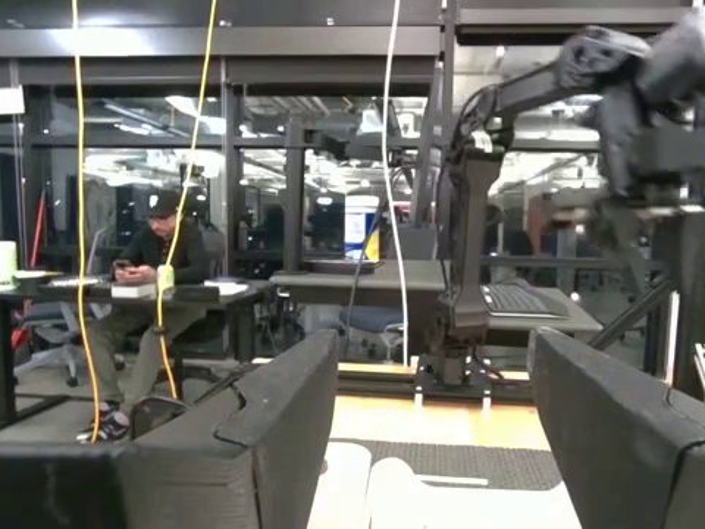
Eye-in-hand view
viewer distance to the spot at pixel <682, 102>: 40 centimetres
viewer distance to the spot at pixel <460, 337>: 75 centimetres
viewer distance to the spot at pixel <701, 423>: 6 centimetres
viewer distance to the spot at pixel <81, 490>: 4 centimetres
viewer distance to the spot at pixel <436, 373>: 80 centimetres
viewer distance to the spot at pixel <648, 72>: 42 centimetres
